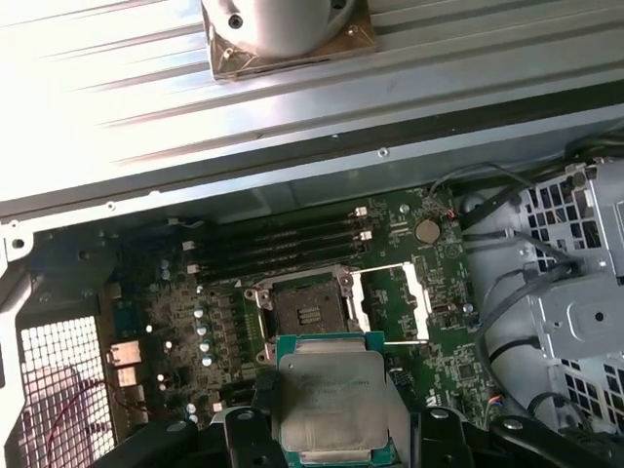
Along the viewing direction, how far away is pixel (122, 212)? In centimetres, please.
~19.2 centimetres
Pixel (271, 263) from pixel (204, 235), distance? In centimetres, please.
~6.4 centimetres
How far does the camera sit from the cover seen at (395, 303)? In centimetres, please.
~33.2 centimetres
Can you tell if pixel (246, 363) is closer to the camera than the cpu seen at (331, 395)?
Nope
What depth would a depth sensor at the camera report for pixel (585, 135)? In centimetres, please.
~26.7 centimetres
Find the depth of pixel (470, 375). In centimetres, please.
~32.5 centimetres
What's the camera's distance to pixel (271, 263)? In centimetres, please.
~33.6 centimetres
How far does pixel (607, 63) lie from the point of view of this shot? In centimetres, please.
~36.2 centimetres
